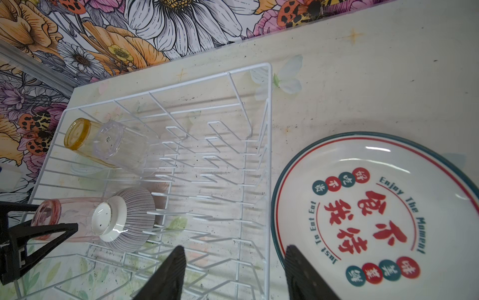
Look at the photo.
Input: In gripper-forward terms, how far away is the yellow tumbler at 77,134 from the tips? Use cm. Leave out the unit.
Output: 24.4
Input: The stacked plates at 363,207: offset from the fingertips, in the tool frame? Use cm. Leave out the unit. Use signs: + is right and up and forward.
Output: 15.5, -5.1, 9.0
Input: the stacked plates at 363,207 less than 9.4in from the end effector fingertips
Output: Yes.
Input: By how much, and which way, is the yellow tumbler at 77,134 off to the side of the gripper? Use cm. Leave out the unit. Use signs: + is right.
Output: -29.2
